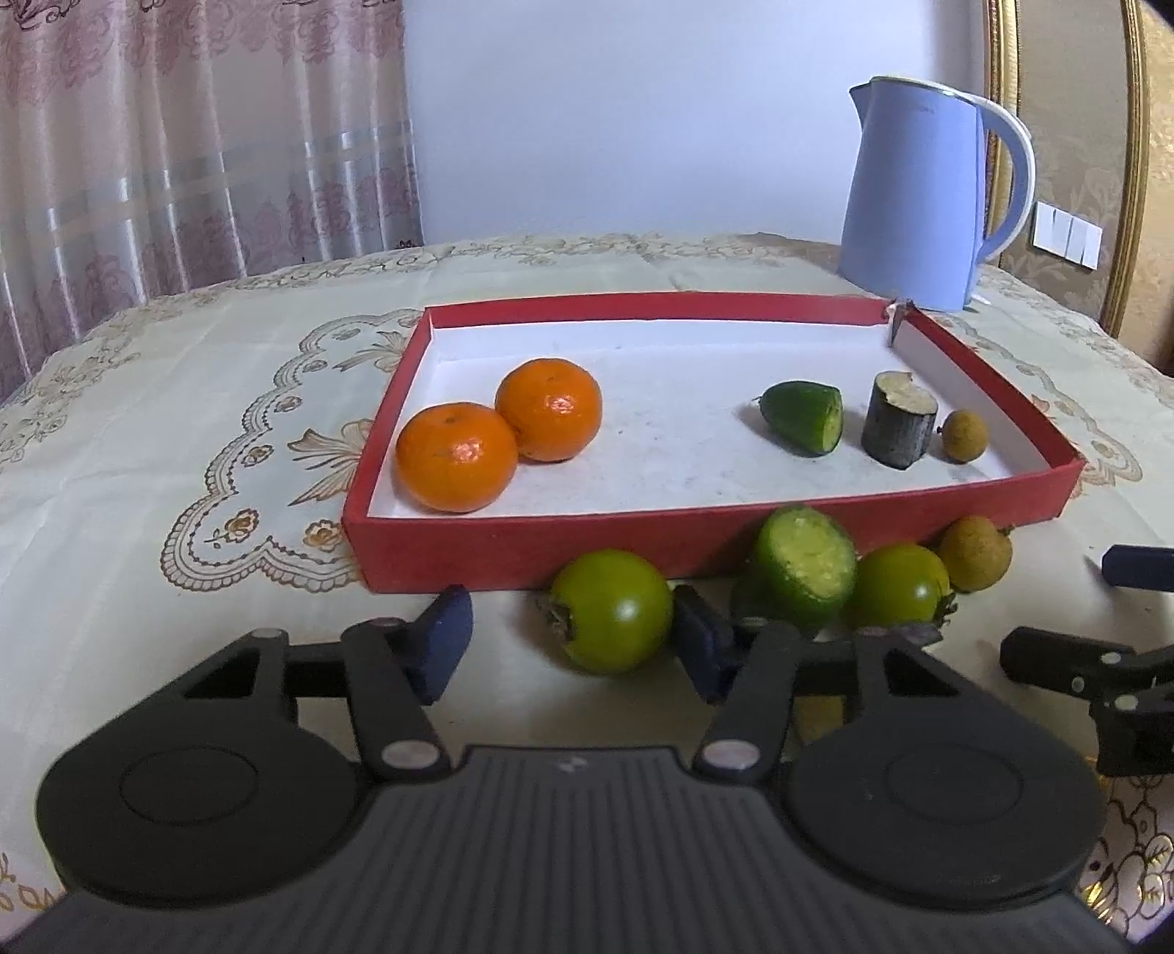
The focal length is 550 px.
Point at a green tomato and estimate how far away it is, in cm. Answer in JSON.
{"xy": [609, 597], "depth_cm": 13.6}
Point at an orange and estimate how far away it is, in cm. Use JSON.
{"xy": [548, 398], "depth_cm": 21.3}
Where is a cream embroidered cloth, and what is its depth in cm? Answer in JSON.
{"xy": [177, 459], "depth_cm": 24.1}
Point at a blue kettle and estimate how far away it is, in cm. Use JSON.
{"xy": [915, 223], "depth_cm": 40.7}
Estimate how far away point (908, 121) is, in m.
0.36
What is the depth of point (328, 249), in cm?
103.7
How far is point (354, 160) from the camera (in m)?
1.01
